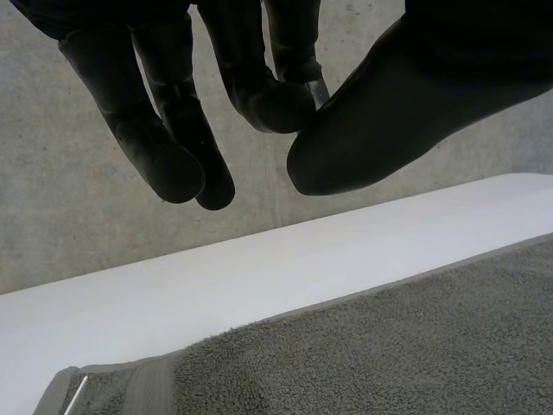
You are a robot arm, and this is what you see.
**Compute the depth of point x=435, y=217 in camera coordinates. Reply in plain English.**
The depth of point x=435, y=217 is 0.630 m.

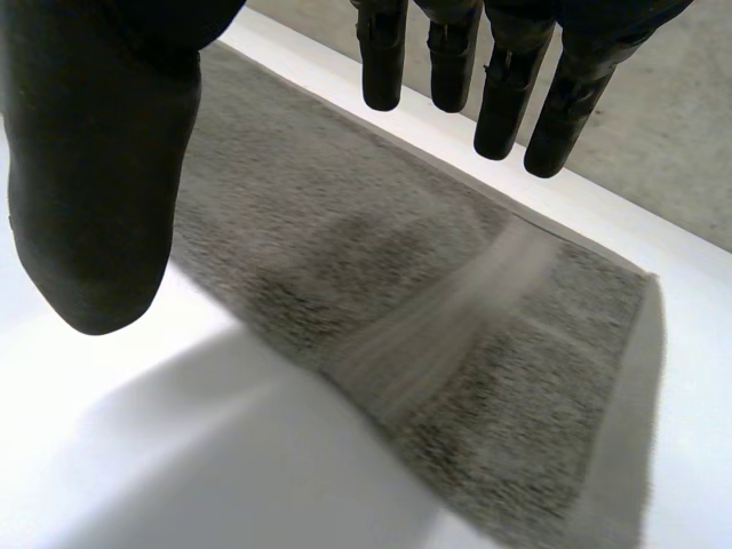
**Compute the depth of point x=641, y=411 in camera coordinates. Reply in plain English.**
The depth of point x=641, y=411 is 0.296 m.

